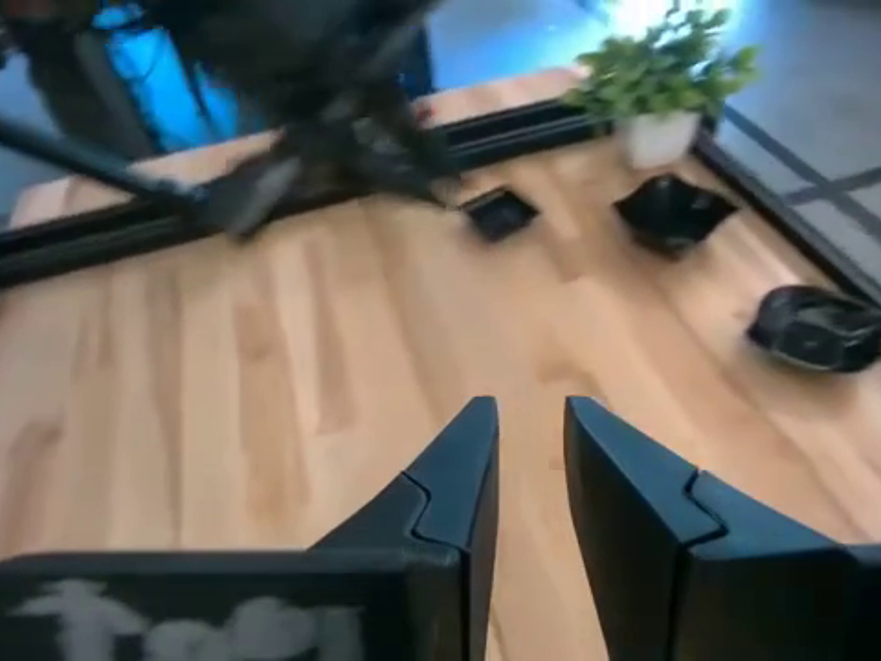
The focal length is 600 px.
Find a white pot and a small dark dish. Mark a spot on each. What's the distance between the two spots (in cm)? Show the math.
White pot: pixel (656, 136), depth ~ 59.1 cm
Small dark dish: pixel (670, 212), depth ~ 55.3 cm
Difference in the image plane ~ 8.2 cm
Depth difference = 59.1 - 55.3 = 3.8 cm
Straight-line distance = sqrt(difference in the image plane**2 + depth difference**2) = sqrt(8.2**2 + 3.8**2) = 9.0 cm
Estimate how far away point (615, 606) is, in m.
0.080
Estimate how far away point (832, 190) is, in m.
1.943
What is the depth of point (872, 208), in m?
1.862
